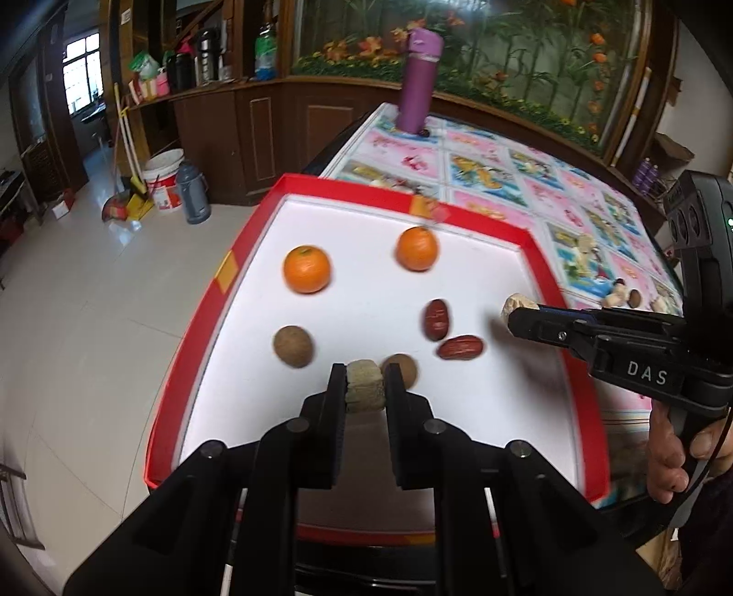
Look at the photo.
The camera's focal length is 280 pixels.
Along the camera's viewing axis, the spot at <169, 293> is 106.5 cm out.
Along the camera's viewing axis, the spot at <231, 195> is 141.4 cm out.
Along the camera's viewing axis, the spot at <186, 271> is 114.7 cm out.
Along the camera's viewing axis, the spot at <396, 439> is 7.4 cm out.
